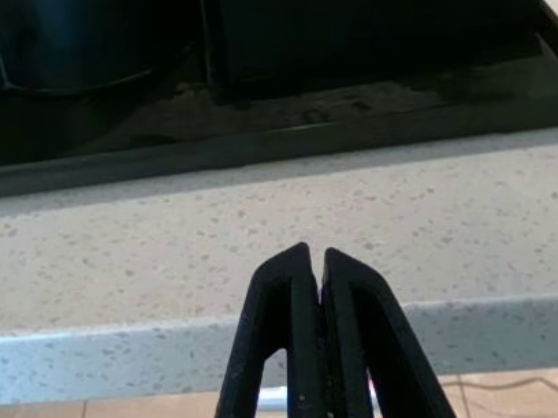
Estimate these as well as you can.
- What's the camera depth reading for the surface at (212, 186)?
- around 413 millimetres
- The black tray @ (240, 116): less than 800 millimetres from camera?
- yes
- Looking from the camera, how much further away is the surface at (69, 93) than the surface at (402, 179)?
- around 69 millimetres
